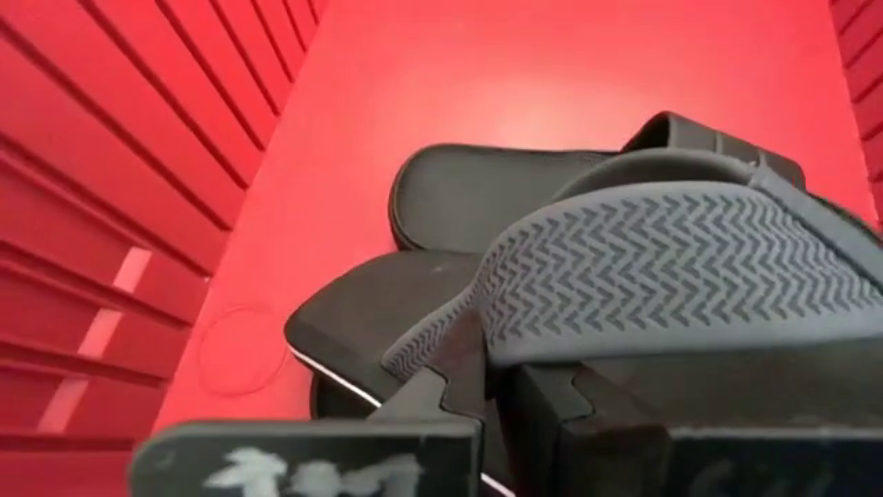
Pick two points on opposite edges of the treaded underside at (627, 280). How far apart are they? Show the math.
Actual size: about 3.1 cm
Edges: (620, 187), (634, 353)
Size in pixels = sqrt((634 - 620)^2 + (353 - 187)^2) = 167 px
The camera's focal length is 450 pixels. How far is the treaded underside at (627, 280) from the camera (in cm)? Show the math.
Depth = focal length * actual size / size in pixels = 450 * 3.1 / 167 = 8.4 cm
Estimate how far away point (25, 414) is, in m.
0.177
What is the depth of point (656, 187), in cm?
8.3
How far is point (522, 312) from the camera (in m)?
0.087
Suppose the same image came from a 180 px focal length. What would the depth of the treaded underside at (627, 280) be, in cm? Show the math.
Depth = focal length * actual size / size in pixels = 180 * 3.1 / 167 = 3.3 cm
